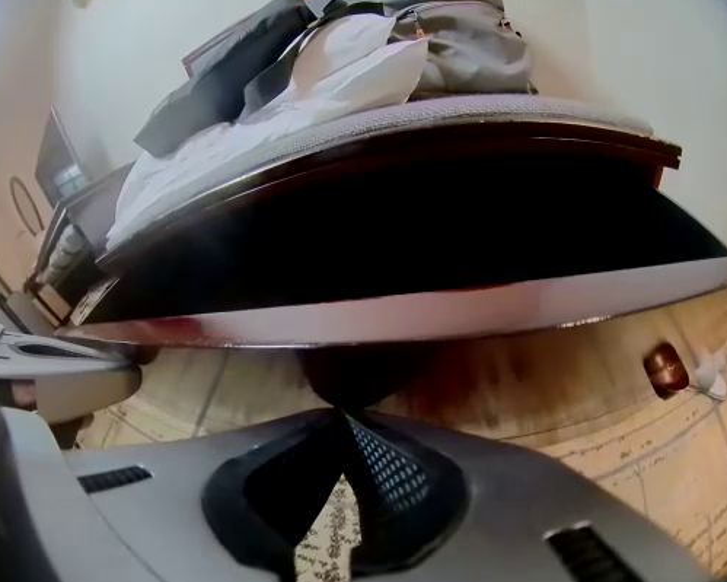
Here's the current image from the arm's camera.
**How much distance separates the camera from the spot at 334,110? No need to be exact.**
220 millimetres

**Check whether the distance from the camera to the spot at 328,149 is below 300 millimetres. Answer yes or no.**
yes

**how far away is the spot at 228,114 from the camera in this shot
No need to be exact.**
330 millimetres

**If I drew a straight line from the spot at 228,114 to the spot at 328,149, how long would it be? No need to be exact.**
387 millimetres

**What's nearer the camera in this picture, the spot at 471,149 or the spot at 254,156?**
the spot at 471,149

